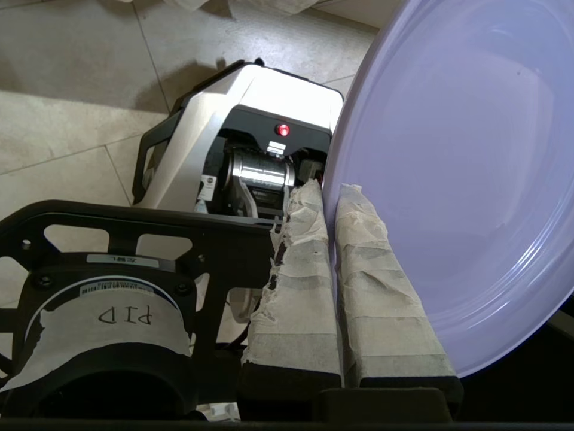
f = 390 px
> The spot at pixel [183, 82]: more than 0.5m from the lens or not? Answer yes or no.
Yes
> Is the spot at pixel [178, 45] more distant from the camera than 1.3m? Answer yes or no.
No
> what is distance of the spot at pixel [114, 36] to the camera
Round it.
The depth is 0.89m.
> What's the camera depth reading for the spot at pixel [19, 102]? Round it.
Estimated at 0.87m.
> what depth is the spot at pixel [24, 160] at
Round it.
I'd say 0.91m.
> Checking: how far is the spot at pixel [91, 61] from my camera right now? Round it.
Its depth is about 0.89m.
